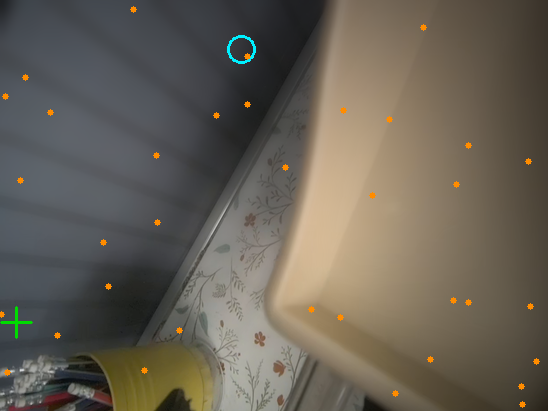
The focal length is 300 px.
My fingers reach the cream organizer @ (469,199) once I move 5.2 cm right, 6.0 cm up and 1.2 cm forward.
